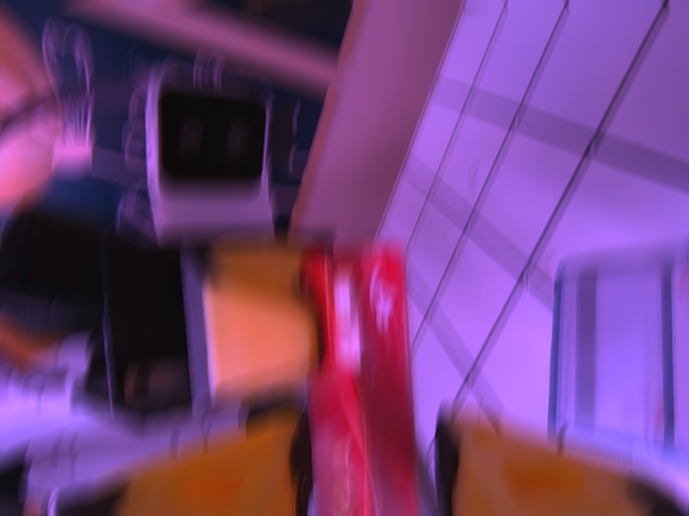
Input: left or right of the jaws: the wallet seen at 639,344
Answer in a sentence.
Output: To grasp the wallet seen at 639,344, the jaws have to slide right.
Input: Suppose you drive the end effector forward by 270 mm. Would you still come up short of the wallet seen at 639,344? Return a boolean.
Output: false
